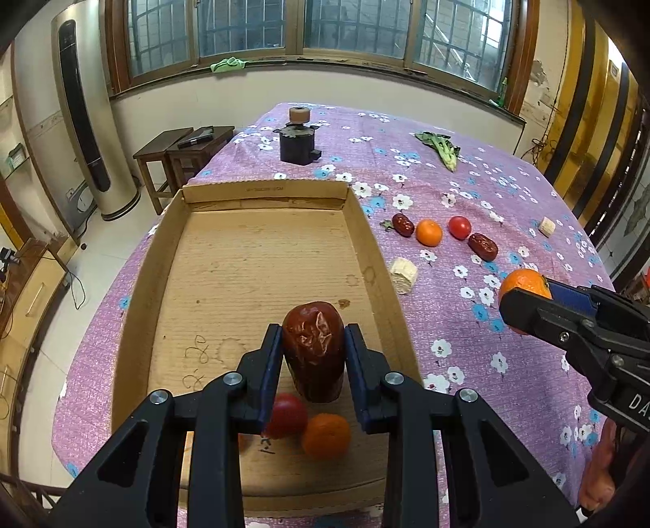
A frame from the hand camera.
<question>For this image, determine the depth of the spot at (209, 153).</question>
<answer>Roughly 115.9 cm</answer>
<question>47 cm: is the spot at (373, 79) farther than that from the camera?</question>
<answer>Yes</answer>
<question>Check whether the distance from the camera to the spot at (292, 83) is below 200 cm.</question>
<answer>Yes</answer>
<question>Please compute the straight-line distance between the spot at (216, 185) and the spot at (373, 79).</question>
<answer>Roughly 122.0 cm</answer>
